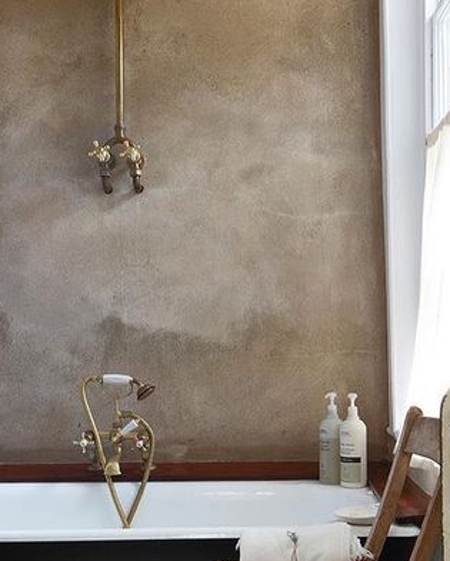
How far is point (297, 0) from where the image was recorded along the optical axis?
3.57m

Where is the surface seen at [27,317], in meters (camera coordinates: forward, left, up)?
(3.54, 0.72, -0.14)

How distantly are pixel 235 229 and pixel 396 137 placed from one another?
0.66 metres

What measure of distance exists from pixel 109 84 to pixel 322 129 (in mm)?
805

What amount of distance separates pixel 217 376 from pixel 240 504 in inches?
19.6

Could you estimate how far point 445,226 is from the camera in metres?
2.83

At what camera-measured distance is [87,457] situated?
3419 millimetres

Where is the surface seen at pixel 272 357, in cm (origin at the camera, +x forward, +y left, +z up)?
(353, -17, -28)

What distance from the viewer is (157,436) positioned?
11.6ft

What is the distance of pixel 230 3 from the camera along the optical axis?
3565mm

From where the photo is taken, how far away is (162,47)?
11.7 ft

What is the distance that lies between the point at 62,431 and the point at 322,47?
1.70 meters

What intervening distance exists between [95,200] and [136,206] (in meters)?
0.15

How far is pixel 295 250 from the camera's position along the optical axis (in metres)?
3.55

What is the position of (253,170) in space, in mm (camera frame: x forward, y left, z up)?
(3559, -105, 405)

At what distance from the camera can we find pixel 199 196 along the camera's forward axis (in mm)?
3554

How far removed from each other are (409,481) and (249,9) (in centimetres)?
179

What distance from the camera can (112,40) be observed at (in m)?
3.56
